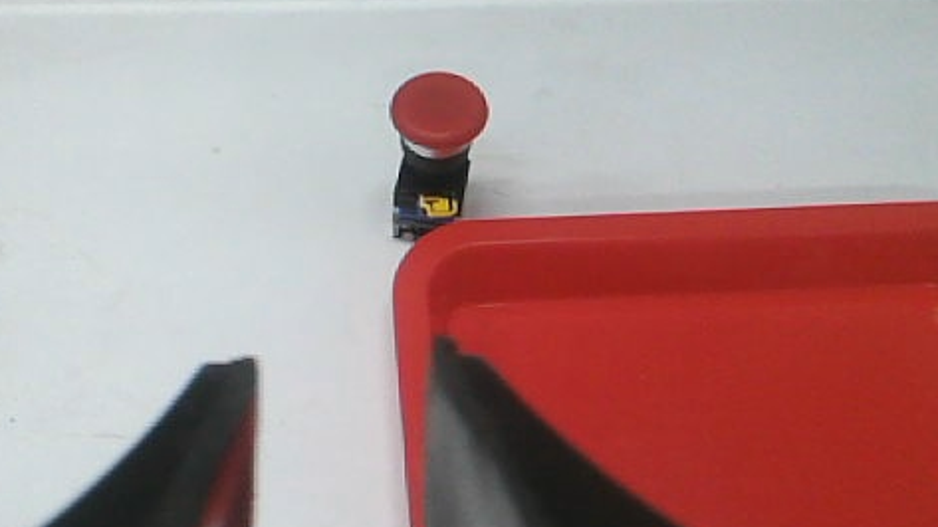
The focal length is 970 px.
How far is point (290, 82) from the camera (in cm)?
49.3
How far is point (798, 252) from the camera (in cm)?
39.8
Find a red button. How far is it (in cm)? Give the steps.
Location: (439, 109)
Endpoints: (397, 92), (481, 129)
Size in the image = √((481 − 397)² + (129 − 92)²) = 92 px
Physical size ≈ 3.7 cm
Distance = focal length × physical size ÷ size in the image = 970 × 3.7 ÷ 92 = 39.0 cm
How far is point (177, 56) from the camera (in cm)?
50.4
